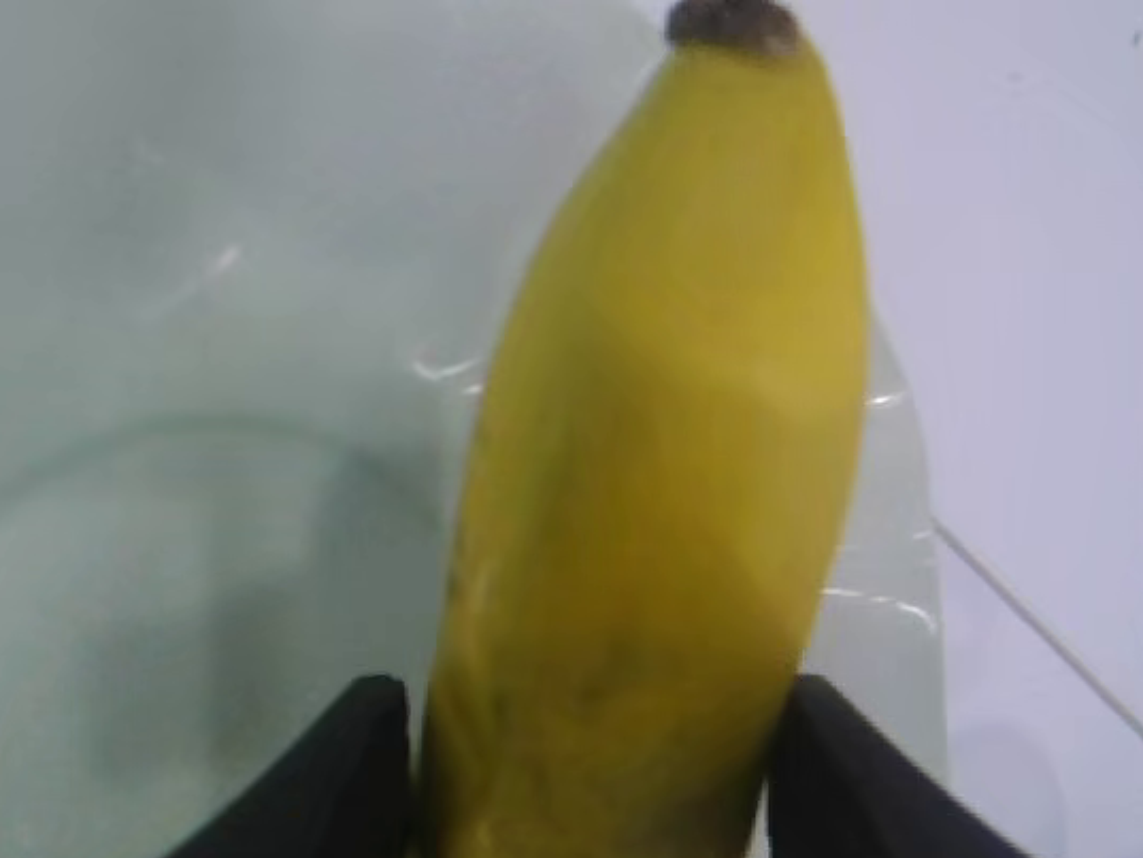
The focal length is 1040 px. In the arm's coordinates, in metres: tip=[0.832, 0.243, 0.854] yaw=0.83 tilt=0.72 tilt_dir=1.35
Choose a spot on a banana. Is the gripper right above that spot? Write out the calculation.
Banana: pixel (645, 533)
Where the gripper would land: (592, 752)
Gap right in the picture ≈ -0.014 m (measured in the arm's xy plane; from this camera angle, the point appears right of the landing spot)
Gap up in the picture ≈ 0.028 m
Picture right, in the arm's axes = (cos(yaw), sin(yaw)) = (cos(0.83), sin(0.83)) = (0.675, 0.738)
Picture up, in the arm's axes = (-sin(yaw), cos(yaw)) = (-0.738, 0.675)
Move = gap right × picture right + gap up × picture up = -0.014 × (0.675, 0.738) + 0.028 × (-0.738, 0.675) = (-0.030, 0.009) m
Goal = tip + move = (0.832, 0.243) + (-0.030, 0.009) = (0.802, 0.252) m
Distance to move = √((-0.030)² + 0.009²) = 0.031 m
Lined up (within 0.02 m)? 0.031 ≥ 0.02, so no
